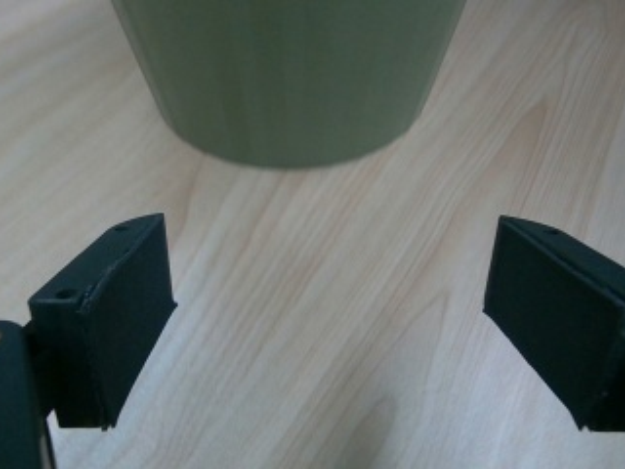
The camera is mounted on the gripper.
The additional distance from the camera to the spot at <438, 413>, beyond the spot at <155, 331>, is 0.061 metres.
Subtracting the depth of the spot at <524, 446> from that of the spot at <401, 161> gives 0.075 metres.
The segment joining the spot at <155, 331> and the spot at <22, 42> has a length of 0.298 metres.
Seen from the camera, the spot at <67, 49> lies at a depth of 0.275 metres.
